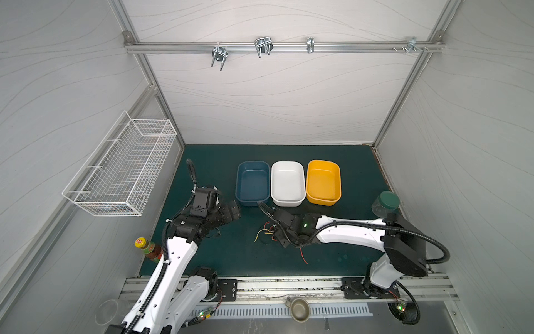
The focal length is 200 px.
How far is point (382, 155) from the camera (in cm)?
124.4
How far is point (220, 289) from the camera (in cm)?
74.1
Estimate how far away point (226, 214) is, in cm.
67.8
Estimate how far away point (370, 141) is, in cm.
126.7
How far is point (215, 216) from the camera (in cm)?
63.0
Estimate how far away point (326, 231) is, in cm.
54.7
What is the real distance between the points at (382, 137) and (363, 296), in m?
0.852
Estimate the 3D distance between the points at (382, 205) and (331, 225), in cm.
46.1
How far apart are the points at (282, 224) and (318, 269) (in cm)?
33.0
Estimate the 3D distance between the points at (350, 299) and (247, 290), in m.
0.375
